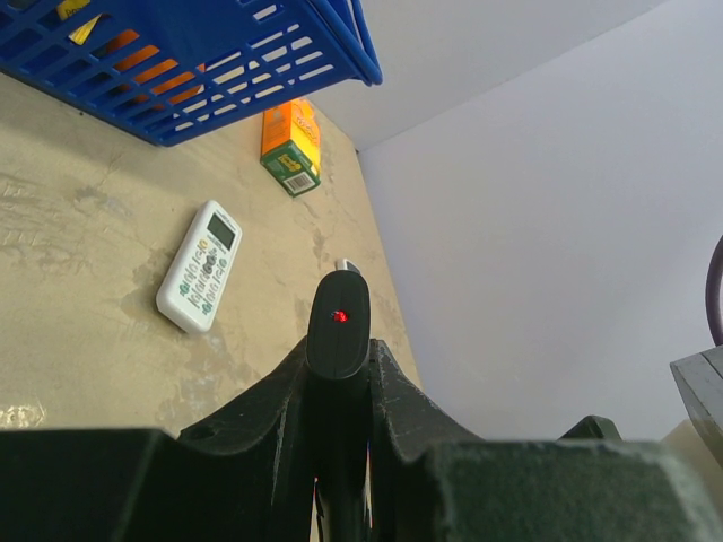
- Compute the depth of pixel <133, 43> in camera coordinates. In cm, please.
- 27.7 cm, roughly.
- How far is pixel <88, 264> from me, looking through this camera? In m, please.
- Close to 0.294 m.
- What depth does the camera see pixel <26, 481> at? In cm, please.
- Close to 3.0 cm.
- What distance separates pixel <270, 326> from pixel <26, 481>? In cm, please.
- Straight line: 43.9 cm.
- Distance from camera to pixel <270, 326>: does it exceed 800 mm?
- no
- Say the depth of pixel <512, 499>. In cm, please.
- It's roughly 3.0 cm from the lens.
